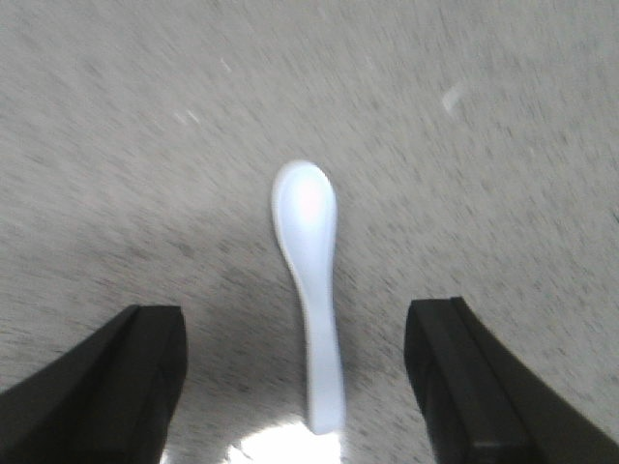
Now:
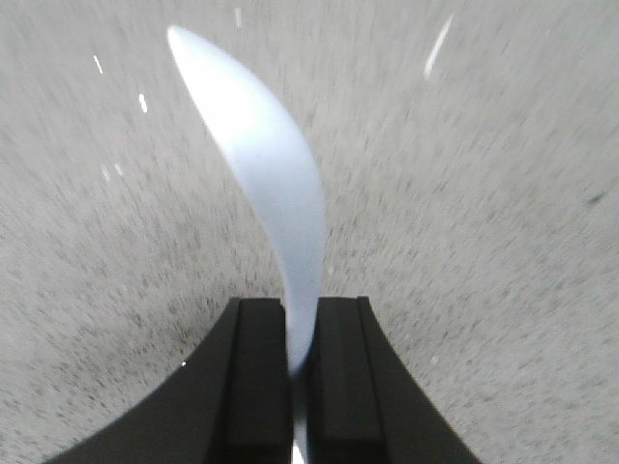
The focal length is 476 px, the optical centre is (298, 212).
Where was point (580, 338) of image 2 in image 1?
[599, 335]
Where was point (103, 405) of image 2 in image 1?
hidden
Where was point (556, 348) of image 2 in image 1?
[576, 340]
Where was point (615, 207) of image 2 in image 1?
out of view
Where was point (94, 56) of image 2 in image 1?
out of view
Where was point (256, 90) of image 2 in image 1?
moved
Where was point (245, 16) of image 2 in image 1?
out of view
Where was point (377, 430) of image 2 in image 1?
on the gripper
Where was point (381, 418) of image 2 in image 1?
on the gripper
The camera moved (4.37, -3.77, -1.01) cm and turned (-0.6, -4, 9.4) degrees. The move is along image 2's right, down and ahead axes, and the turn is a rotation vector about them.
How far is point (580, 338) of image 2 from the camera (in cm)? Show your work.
Match in image 1: (599, 335)
Lens distortion: small
Without the rotation = (599, 335) rotated by (0.6, 4, -9.4) degrees = (664, 280)
Disparity in x = 664 - 580 = 84 px
Pixels from centre = 664 - 298 = 366 px
Depth = (focal length · move right - pixels from centre · move ahead) / disparity = (476 · 4.37 - 366 · (-1.01)) / 84 = (2080.12 - (-369.66)) / 84 = 2449.78 / 84 = 29.2 cm
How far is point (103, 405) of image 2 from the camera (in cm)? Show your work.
Match in image 1: hidden, so can't triangulate
Depth ≈ 27.0 cm
